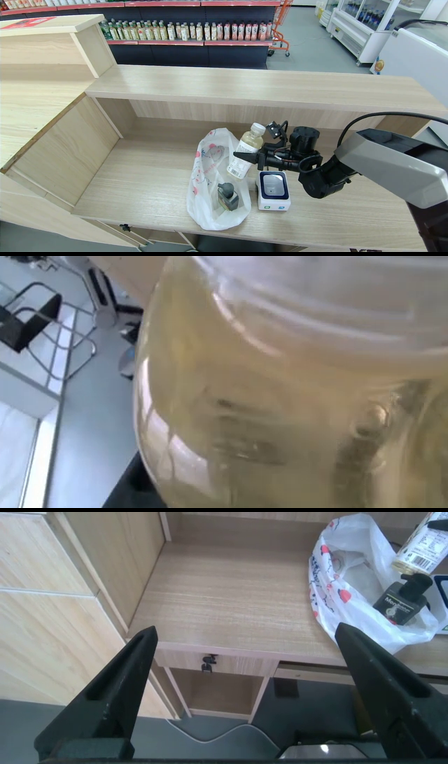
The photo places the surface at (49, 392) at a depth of 2.62 meters.
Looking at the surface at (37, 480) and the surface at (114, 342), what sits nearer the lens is the surface at (37, 480).
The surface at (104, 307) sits 1.69 meters from the camera.
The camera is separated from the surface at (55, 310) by 2.64 meters.
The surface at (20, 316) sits 2.65 meters from the camera.
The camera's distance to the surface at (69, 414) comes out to 2.39 meters.
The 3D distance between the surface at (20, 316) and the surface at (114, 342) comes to 0.67 meters.
